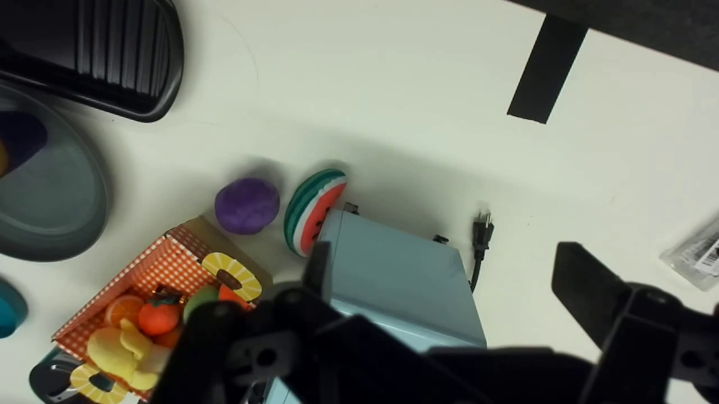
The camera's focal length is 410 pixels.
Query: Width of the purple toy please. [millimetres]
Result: 80
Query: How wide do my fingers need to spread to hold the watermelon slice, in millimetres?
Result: 47
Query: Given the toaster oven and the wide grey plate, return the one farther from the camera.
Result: wide grey plate
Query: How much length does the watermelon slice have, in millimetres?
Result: 119
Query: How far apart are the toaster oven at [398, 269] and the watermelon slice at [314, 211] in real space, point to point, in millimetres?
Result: 132
